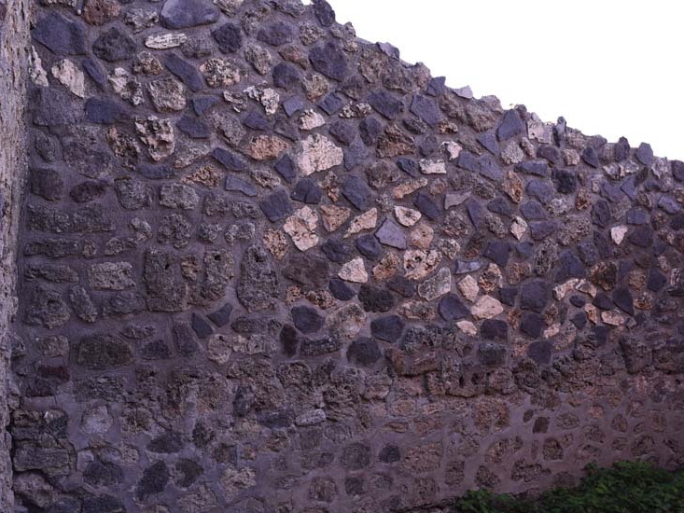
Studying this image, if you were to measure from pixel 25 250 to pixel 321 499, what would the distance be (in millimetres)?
1743

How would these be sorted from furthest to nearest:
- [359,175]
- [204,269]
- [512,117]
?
[512,117] → [359,175] → [204,269]

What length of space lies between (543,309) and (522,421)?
66cm

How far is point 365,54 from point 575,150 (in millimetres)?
1611

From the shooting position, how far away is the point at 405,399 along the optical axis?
12.1 ft

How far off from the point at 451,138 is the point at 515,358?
1.29 meters

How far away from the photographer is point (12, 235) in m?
2.43

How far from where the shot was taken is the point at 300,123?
11.1ft

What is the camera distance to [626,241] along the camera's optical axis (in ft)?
15.6

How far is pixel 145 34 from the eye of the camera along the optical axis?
2960mm

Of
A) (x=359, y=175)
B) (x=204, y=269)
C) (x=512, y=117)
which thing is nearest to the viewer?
(x=204, y=269)

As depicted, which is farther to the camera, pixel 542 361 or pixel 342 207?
pixel 542 361

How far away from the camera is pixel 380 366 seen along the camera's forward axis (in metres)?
3.59

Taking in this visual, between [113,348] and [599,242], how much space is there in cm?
312

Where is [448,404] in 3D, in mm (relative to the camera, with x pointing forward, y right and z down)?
(3845, 562, 785)

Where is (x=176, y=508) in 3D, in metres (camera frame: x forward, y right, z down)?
(2.90, -0.68, 1.04)

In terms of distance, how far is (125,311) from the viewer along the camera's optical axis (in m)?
2.82

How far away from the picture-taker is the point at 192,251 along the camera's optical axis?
9.82ft

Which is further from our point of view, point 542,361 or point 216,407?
point 542,361

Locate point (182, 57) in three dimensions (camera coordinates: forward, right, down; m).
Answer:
(3.04, -0.68, -0.84)

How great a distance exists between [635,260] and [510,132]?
4.39 ft

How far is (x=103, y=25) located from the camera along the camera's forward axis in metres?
2.88

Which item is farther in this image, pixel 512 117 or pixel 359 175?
pixel 512 117
